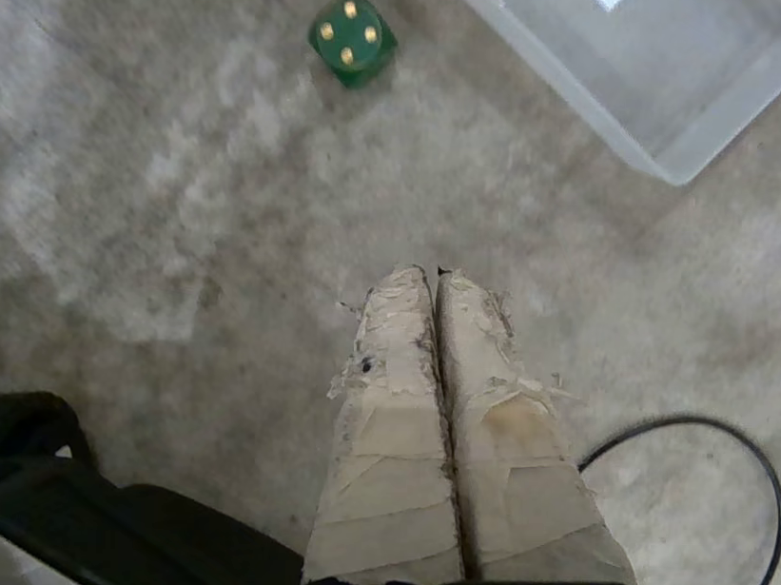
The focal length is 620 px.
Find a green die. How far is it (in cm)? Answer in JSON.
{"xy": [353, 42], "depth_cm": 42.6}
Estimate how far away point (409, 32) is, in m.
0.470
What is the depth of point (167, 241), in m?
0.513
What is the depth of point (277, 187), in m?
0.499
